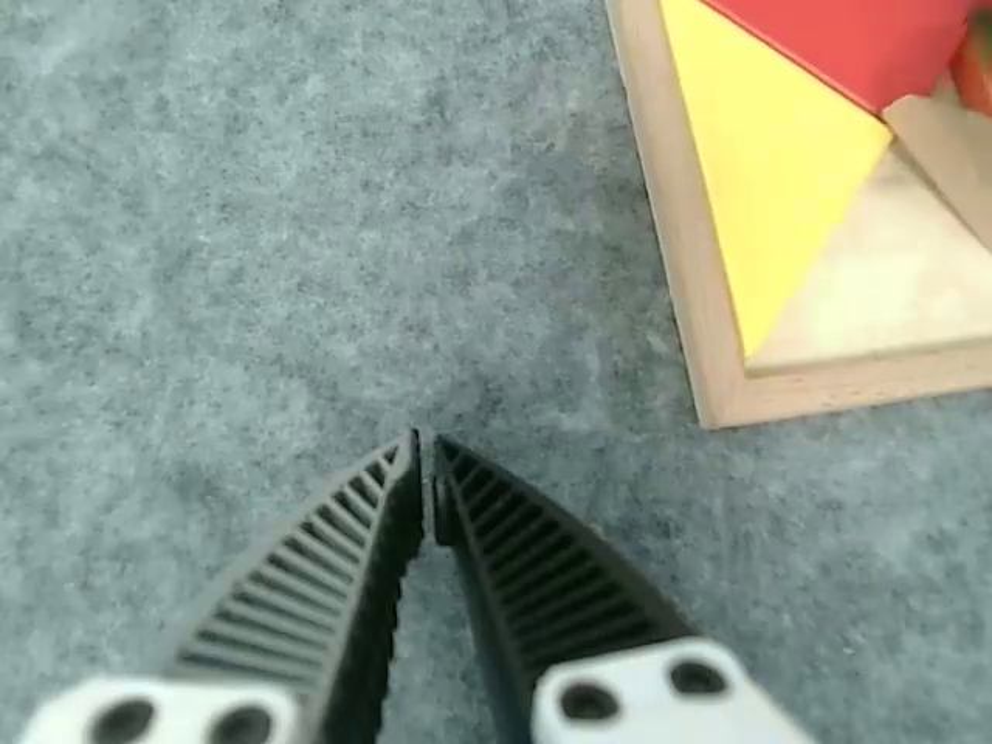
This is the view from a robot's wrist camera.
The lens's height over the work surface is 153 millimeters.
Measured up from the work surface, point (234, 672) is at 67 millimeters.
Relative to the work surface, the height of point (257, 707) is 75 millimeters.
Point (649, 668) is 74 millimeters above the work surface.
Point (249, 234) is 0 millimeters above the work surface.
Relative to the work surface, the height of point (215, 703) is 75 millimeters.
